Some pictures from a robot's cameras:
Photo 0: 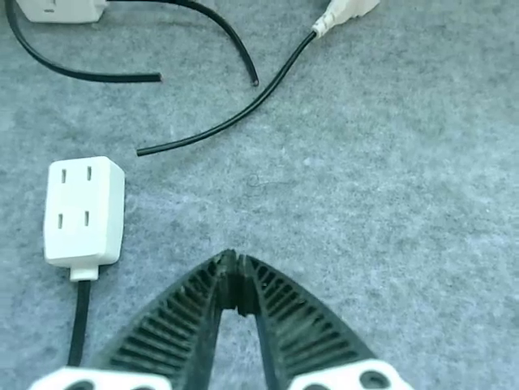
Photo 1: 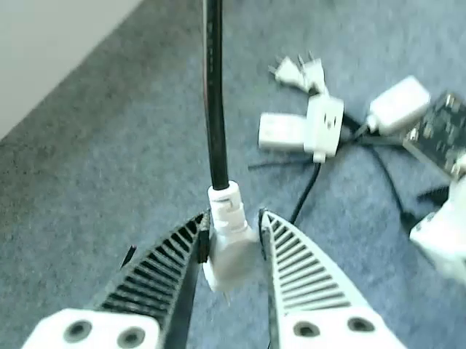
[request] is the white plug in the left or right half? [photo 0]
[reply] Left
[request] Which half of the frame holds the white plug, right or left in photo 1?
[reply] Right
